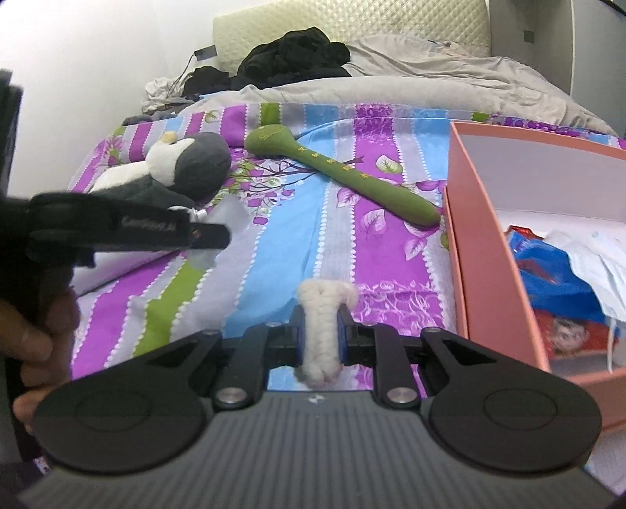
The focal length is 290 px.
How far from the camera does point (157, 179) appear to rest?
0.41 m

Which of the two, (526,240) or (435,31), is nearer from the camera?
(526,240)

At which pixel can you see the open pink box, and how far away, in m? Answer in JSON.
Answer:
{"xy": [481, 251], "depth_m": 0.168}

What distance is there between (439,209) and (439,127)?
10.13 inches

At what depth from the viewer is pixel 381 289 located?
270mm

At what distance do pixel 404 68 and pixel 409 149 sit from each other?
54.8cm

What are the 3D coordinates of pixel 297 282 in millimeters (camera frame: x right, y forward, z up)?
(-20, 287, -40)

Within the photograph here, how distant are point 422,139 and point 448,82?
8.86 inches

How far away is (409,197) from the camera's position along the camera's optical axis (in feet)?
1.15

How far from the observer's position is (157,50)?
1499 millimetres

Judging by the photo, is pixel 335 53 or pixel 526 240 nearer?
pixel 526 240

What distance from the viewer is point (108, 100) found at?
1.20 m

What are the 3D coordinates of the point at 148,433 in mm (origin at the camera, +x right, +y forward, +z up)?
(-32, 39, -36)

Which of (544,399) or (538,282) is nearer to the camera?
(544,399)

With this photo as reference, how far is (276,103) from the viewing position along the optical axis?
61.8cm

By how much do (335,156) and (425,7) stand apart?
64.93 inches

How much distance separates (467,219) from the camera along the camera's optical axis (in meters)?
0.22

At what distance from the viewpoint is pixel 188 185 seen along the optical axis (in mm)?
418
